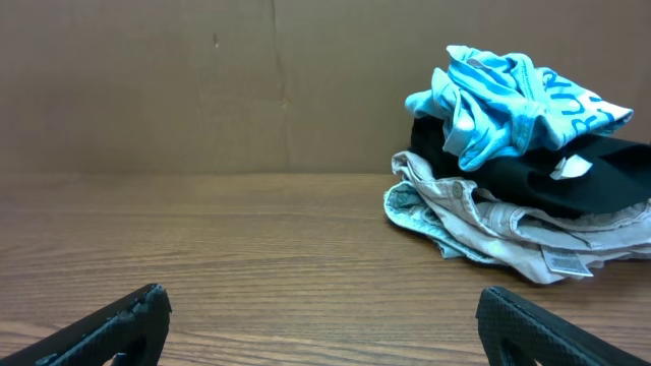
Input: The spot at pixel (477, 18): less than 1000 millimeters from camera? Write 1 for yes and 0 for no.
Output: 1
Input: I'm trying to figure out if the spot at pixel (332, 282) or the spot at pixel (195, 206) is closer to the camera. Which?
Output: The spot at pixel (332, 282)
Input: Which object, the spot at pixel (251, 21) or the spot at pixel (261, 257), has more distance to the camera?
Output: The spot at pixel (251, 21)
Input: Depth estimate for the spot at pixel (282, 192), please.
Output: Approximately 576 millimeters
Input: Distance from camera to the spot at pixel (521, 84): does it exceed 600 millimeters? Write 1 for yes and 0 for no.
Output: 0
